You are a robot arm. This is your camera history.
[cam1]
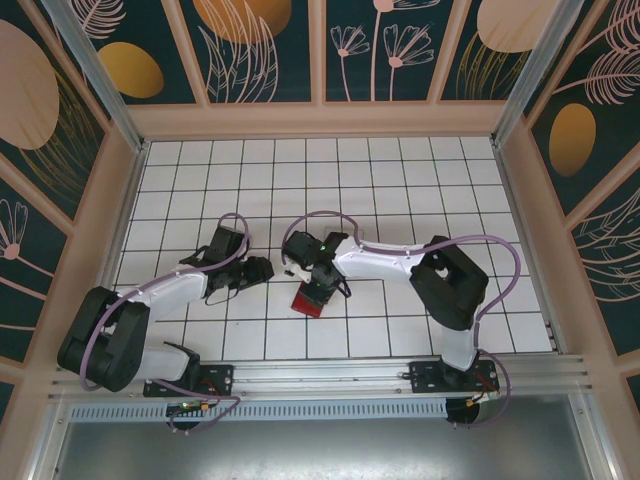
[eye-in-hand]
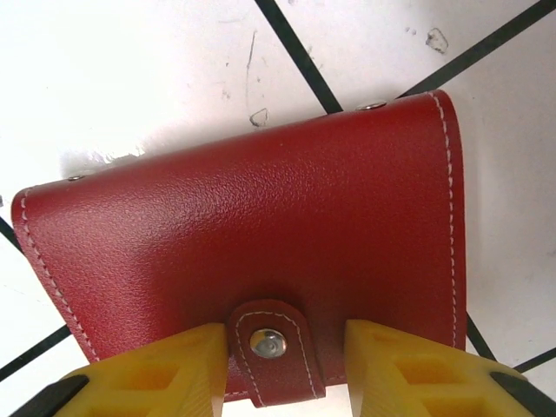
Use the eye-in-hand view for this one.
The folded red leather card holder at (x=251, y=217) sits 8.0 centimeters from the camera.
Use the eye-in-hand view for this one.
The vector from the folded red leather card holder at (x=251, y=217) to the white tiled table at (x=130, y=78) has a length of 5.0 centimeters.
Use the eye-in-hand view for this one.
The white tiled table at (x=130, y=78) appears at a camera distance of 8.9 centimeters.
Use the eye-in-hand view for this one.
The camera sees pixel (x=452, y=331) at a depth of 9.0 centimeters.
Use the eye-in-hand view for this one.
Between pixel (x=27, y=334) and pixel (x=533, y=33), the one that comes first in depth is pixel (x=533, y=33).
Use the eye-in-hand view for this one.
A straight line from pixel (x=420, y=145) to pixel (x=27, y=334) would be 13.7 centimeters long.
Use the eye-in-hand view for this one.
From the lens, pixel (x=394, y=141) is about 7.3 centimeters away.
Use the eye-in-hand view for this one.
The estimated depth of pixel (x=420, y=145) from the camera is 7.3 centimeters.
